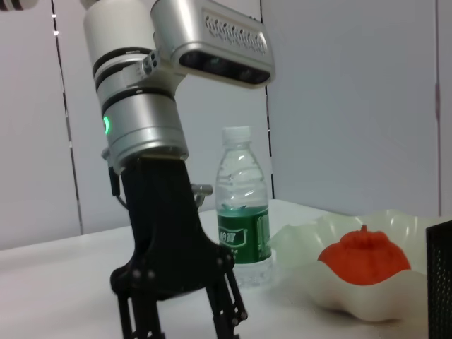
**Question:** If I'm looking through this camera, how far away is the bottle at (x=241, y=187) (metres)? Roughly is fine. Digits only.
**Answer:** 0.47

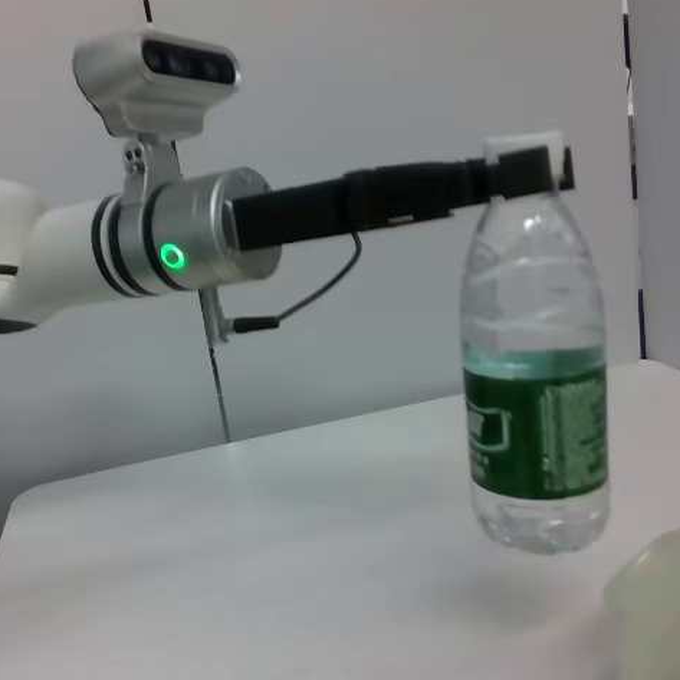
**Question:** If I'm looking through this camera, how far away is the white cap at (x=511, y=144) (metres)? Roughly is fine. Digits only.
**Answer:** 0.36

